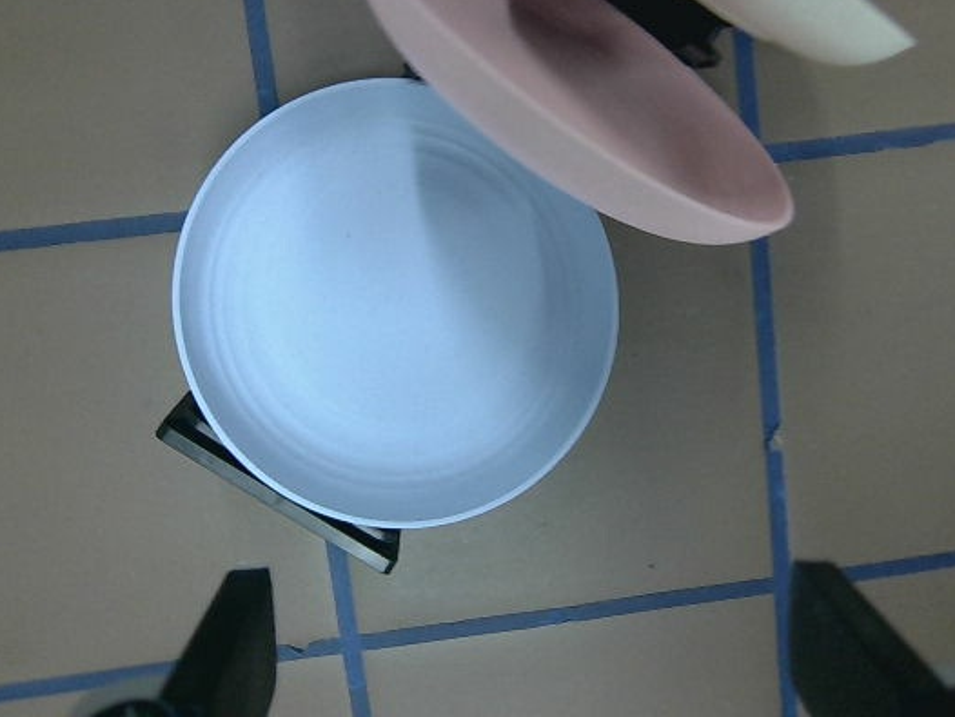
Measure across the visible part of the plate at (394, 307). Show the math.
Real size ≈ 19.9 cm
Edge pixels: (207, 179), (567, 450)
Size in the image = sqrt((567 - 207)^2 + (450 - 179)^2) = 451 px
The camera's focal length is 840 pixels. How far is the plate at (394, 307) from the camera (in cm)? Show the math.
Depth = focal length * real size / size in the image = 840 * 19.9 / 451 = 37.1 cm
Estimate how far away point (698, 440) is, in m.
0.46
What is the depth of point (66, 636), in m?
0.45
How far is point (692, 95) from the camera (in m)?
0.38
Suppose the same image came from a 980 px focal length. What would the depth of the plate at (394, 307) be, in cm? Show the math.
Depth = focal length * real size / size in the image = 980 * 19.9 / 451 = 43.2 cm
